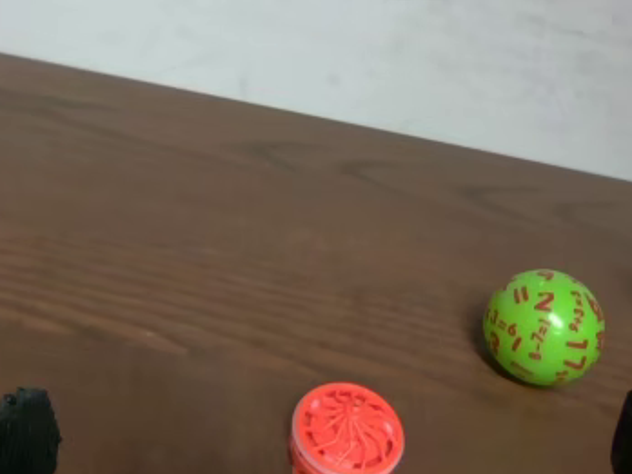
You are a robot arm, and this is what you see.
direction to move the orange toy to reach the green numbered ball, left or right: right
The vertical direction in the picture that takes the green numbered ball to the orange toy is down.
